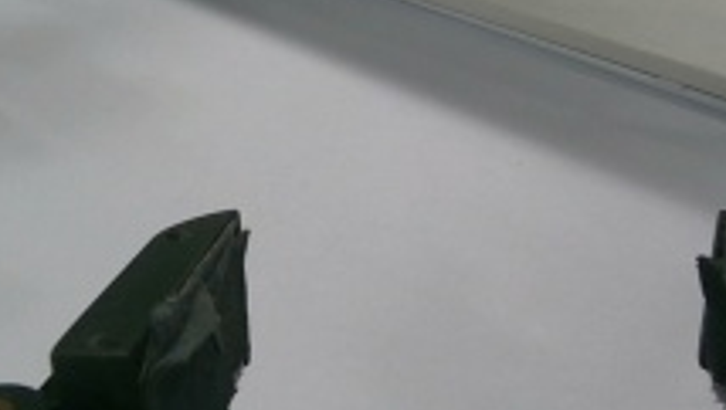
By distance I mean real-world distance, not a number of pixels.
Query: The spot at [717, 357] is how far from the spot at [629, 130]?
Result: 7.0 inches
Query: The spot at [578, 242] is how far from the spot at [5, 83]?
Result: 11.6 inches
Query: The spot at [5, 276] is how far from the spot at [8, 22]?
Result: 7.4 inches
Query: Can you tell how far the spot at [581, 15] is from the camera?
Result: 11.0 inches
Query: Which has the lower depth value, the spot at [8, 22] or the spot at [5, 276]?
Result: the spot at [5, 276]
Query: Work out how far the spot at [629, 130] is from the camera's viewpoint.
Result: 10.0 inches
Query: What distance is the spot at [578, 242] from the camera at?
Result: 9.1 inches
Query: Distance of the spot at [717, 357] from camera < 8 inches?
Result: yes
